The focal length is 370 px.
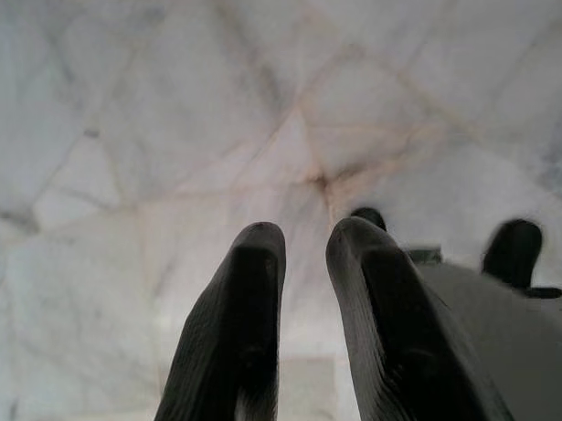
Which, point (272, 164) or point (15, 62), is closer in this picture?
point (272, 164)

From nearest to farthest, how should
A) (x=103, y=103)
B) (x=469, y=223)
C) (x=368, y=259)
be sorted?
(x=368, y=259)
(x=469, y=223)
(x=103, y=103)

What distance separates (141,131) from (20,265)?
0.419 meters

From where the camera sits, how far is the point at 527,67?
1.987ft

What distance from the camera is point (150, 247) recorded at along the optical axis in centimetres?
72.7

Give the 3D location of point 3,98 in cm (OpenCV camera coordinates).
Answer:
(-63.5, -25.7, 83.9)

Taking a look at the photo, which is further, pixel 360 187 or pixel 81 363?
pixel 81 363

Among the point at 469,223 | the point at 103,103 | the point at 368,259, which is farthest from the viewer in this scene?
the point at 103,103

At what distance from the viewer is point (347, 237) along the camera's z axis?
8.5 cm

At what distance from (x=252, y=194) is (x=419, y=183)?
295mm

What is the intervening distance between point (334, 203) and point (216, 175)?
0.738ft

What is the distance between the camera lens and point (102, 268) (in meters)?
0.759

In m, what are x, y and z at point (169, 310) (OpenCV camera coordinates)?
(-0.219, 0.196, 0.726)

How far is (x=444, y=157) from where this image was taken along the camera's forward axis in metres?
0.626

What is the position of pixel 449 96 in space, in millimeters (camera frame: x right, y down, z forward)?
(285, -194, 623)

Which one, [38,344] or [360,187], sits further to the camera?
[38,344]

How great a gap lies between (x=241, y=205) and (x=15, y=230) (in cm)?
53.9

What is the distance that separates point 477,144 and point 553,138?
118mm

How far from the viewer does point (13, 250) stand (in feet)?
2.690

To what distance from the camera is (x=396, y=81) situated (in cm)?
63.6

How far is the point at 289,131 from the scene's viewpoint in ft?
2.192

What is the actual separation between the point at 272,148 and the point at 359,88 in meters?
0.185

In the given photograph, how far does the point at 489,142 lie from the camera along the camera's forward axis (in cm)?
61.6
